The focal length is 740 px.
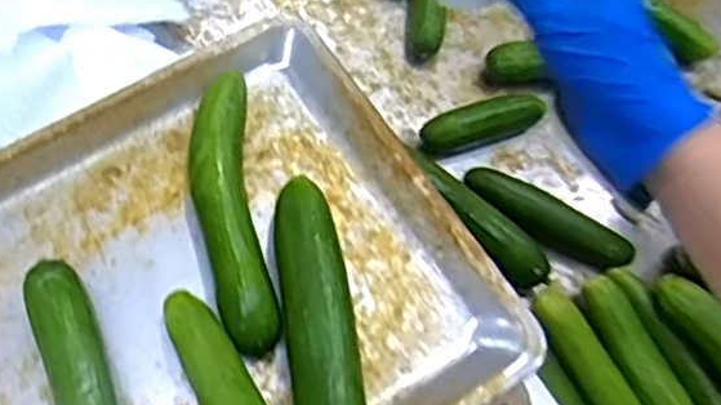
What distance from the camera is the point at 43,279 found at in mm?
355

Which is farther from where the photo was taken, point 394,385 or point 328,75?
point 328,75

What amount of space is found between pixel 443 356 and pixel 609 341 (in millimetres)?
229

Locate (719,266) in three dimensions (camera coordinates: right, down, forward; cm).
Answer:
(17.2, 3.0, 40.9)

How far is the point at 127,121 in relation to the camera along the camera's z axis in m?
0.412

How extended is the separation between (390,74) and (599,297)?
24.4cm

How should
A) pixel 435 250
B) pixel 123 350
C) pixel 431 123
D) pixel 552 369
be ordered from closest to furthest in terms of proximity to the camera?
pixel 123 350 → pixel 435 250 → pixel 552 369 → pixel 431 123

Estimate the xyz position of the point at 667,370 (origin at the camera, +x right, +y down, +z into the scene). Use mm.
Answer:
(211, 117, 589)

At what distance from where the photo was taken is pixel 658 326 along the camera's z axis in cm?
59.9

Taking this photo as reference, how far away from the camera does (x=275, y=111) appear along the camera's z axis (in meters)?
0.437

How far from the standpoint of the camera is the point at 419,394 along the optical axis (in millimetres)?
390

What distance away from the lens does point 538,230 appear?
2.034 ft

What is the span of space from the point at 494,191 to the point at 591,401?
0.164m

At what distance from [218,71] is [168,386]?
0.593ft

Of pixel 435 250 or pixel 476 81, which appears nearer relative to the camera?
pixel 435 250

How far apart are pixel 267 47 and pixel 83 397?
0.749ft

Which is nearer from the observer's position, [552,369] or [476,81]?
[552,369]

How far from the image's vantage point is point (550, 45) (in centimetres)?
40.7

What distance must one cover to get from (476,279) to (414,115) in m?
0.269

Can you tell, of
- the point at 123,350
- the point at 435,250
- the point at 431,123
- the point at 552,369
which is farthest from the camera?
the point at 431,123

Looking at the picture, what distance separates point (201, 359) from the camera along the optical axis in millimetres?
358

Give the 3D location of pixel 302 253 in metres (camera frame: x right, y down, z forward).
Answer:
(-0.030, 0.025, 0.376)

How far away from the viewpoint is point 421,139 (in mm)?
635
